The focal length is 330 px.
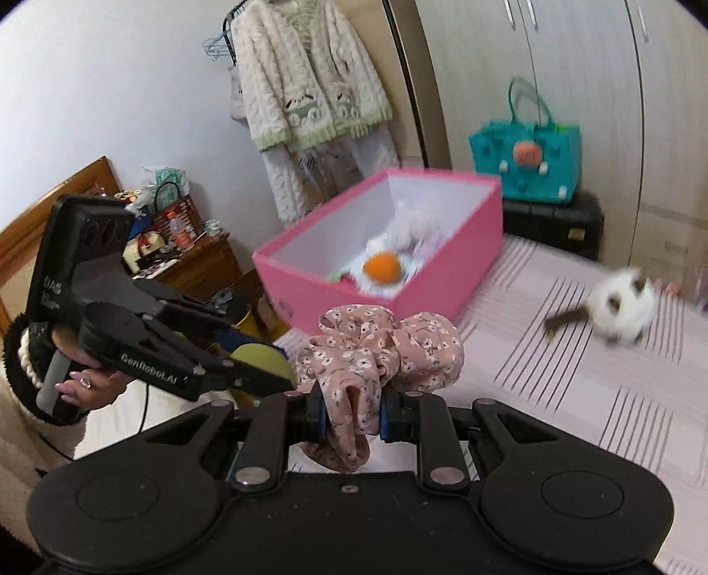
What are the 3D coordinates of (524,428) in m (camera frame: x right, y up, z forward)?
(0.045, -0.031, 0.072)

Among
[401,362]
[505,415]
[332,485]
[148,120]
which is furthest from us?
[148,120]

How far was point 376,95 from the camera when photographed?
1077 millimetres

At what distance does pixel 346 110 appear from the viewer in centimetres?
109.1

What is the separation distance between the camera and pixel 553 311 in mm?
338

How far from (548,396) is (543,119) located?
0.948 meters

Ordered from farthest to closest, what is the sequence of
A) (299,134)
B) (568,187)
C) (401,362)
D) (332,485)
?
(299,134) → (568,187) → (401,362) → (332,485)

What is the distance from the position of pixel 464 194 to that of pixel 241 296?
1005 mm

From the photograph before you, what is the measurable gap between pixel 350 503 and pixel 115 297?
21.3 cm

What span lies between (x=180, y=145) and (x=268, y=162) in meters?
0.608

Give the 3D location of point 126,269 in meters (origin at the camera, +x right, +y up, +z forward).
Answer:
(-0.978, 0.165, 1.204)

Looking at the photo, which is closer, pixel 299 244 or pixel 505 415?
pixel 505 415

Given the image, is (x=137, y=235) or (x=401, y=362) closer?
(x=401, y=362)

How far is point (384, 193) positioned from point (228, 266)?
97.1 cm

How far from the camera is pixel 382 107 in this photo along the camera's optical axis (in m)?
1.102

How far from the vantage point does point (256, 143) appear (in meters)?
0.996

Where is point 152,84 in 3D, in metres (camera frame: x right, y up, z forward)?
(-0.912, 1.036, 1.062)

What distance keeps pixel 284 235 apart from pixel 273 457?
1.219 feet

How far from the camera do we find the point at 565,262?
399 millimetres

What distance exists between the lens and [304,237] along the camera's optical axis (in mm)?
432

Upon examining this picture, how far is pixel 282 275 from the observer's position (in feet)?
1.147

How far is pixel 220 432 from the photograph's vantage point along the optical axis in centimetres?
7.5
